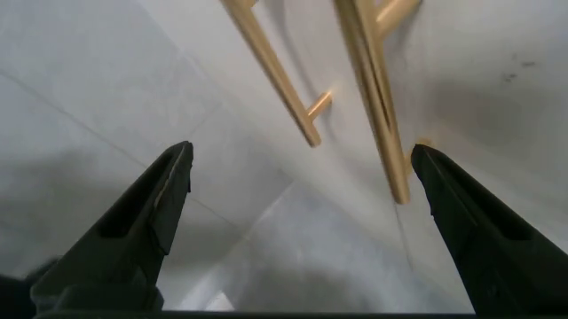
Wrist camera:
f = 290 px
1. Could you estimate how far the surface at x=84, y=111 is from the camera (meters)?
0.475 m
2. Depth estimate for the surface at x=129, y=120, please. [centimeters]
52.2 cm
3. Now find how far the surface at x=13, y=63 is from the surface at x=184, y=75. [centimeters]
23.9 cm
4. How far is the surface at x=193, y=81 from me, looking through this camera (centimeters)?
56.0 cm
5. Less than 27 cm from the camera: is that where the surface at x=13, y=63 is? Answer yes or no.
no
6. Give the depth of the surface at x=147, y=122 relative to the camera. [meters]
0.543 m
